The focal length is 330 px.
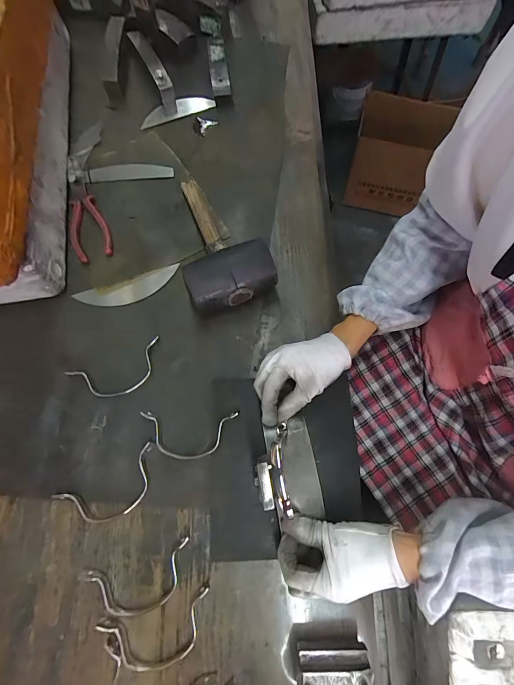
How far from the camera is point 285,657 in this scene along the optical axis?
0.344m

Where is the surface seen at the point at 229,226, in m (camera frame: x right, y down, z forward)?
(-0.038, -0.180, 0.509)

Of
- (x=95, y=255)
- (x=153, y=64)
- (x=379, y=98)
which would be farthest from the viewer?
(x=379, y=98)

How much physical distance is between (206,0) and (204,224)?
0.462 m

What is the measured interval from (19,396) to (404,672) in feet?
2.170

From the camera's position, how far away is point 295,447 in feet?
1.198

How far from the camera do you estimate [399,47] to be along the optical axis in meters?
1.310

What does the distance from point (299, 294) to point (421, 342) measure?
0.189 m

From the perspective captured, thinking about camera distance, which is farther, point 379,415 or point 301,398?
point 379,415

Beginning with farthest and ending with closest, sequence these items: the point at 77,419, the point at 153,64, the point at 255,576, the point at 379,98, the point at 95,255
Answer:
1. the point at 379,98
2. the point at 153,64
3. the point at 95,255
4. the point at 77,419
5. the point at 255,576

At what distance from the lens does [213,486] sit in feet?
1.312

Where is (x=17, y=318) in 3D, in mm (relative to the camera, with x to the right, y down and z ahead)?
(-328, -34, 484)

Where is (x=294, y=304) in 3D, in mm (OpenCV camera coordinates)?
(59, -55, 472)

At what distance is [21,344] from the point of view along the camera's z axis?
1.561ft

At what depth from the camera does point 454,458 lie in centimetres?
42.1

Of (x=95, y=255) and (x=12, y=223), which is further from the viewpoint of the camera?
(x=95, y=255)

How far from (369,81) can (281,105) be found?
112.1cm

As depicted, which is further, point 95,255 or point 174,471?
point 95,255

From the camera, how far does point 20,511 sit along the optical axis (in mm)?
408

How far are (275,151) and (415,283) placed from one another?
1.208ft

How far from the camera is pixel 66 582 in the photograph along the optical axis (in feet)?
1.266

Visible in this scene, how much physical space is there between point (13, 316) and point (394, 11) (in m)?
1.215

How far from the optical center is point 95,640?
0.364 metres
